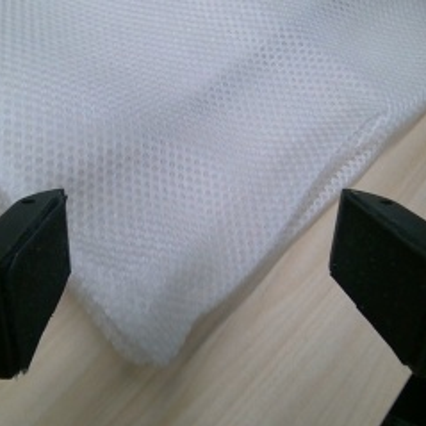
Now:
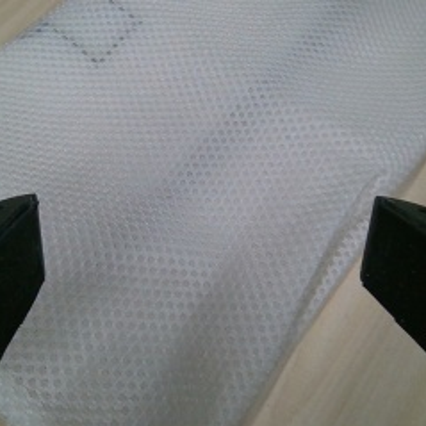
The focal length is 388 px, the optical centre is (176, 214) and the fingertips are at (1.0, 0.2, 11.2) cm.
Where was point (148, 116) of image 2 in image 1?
[188, 38]
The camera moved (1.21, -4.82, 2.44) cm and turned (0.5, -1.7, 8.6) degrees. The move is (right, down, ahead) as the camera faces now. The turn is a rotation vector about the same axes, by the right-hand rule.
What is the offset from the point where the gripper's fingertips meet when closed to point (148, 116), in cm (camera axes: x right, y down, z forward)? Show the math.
Match in image 1: (188, 38)
Lens distortion: small
Corrected for the turn = (188, 38) rotated by (-0.5, 1.7, -8.6) degrees = (173, 41)
Disparity in y = 41 - 116 = -75 px
Pixels from centre = 41 - 214 = -173 px
Depth = (focal length * move down - pixels from centre * move ahead) / disparity = (388 * (-4.82) - (-173) * 2.44) / (-75) = (-1870.16 - (-422.12)) / (-75) = -1448.04 / (-75) = 19.3 cm
Right of the camera = (x - centre x) * depth / focal length = (148 - 176) * 19.3 / 388 = -1.4 cm
Down from the camera = (y - centre y) * depth / focal length = (116 - 214) * 19.3 / 388 = -4.9 cm
From the fingertips = (right, down, depth) - fingertips = (-1.4, -4.9, 19.3) - (1.0, 0.2, 11.2) = (-2.4, -5.1, 8.1) cm
If I closed now, would that point be between the fingertips? no
